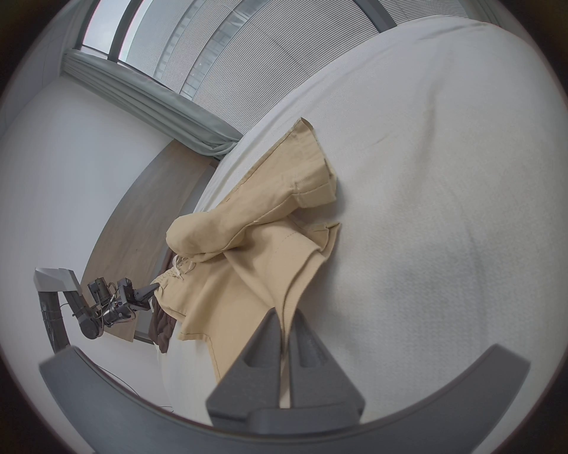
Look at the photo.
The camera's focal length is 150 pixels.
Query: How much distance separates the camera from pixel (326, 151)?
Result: 16.0 cm.
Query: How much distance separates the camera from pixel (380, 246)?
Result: 7.9 cm.
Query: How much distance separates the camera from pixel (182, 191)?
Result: 96.9 cm.
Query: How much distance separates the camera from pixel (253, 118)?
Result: 103.5 cm.
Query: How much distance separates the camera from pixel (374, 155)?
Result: 10.7 cm.
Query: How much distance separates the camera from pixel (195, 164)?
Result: 109.3 cm.
